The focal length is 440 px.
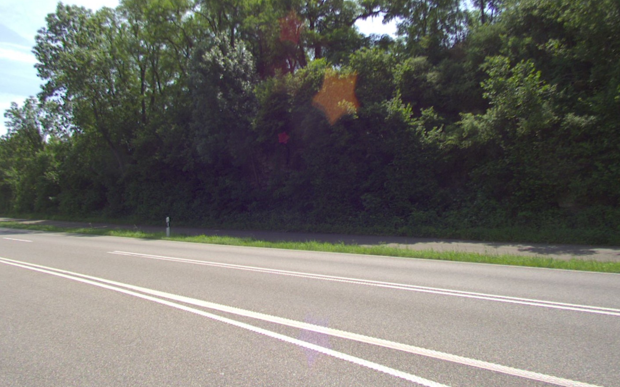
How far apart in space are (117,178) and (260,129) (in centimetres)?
2224

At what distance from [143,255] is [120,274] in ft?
13.2

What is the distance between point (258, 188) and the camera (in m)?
29.1

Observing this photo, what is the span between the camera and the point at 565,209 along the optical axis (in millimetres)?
17709

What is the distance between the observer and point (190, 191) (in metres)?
31.2

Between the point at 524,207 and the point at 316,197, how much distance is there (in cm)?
1017

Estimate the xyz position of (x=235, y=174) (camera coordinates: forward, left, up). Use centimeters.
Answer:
(2975, 516, 129)

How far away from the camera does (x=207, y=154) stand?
1061 inches

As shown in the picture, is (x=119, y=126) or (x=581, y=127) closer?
(x=581, y=127)

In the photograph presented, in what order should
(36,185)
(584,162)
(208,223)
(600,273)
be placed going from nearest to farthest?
(600,273) → (584,162) → (208,223) → (36,185)

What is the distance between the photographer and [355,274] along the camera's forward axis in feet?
31.2

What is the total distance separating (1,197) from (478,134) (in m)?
83.2

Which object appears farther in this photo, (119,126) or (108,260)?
(119,126)

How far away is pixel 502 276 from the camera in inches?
359

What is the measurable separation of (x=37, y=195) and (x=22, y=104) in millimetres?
12176

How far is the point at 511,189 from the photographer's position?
19184mm

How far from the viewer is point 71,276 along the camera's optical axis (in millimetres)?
8940

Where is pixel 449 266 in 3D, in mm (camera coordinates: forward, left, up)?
(10586, -3255, -1671)

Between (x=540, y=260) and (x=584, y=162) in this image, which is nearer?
(x=540, y=260)

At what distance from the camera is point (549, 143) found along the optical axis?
701 inches

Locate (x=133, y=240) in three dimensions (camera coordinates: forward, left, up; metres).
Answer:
(20.84, 8.71, -2.23)

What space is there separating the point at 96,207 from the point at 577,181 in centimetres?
4063

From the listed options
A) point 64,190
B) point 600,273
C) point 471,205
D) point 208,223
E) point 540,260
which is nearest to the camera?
point 600,273
